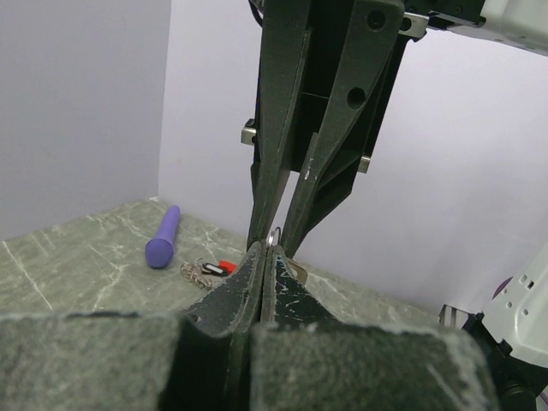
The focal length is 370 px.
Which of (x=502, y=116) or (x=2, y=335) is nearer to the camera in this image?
(x=2, y=335)

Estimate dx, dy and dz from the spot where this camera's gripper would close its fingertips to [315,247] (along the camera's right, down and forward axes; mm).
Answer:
(91, 72, 635)

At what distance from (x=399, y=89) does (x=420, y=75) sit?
4.0cm

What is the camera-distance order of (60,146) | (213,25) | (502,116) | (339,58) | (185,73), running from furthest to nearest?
(185,73) → (213,25) → (60,146) → (502,116) → (339,58)

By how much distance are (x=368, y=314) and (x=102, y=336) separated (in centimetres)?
64.7

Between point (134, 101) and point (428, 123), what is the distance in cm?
59.3

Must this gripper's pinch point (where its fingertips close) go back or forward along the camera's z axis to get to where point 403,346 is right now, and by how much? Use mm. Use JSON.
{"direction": "back", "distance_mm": 117}

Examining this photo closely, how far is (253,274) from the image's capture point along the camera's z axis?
0.107 m

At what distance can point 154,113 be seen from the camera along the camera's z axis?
0.858 m

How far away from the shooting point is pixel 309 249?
0.791 meters

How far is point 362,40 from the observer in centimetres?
15.8

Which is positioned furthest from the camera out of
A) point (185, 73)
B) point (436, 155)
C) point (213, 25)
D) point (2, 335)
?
point (185, 73)

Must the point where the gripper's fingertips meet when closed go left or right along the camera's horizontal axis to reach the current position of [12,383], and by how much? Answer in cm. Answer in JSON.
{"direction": "left", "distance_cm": 2.0}

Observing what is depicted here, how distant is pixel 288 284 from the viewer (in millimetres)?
99

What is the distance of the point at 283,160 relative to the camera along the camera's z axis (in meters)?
0.169

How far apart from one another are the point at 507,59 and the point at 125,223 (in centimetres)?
75.2

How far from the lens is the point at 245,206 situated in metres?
0.842

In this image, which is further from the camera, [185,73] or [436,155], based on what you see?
[185,73]

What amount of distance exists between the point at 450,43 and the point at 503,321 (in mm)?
440

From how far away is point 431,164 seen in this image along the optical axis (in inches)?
25.23

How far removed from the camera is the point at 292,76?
0.545ft

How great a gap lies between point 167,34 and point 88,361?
2.949 feet

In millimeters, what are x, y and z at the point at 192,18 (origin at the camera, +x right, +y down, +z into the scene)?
(-172, -394, 782)

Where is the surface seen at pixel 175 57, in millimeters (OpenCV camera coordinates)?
(-217, -327, 824)

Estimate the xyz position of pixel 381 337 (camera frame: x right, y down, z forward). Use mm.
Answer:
(10, 12, 33)

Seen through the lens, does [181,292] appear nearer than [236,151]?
Yes

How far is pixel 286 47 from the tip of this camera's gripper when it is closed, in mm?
91
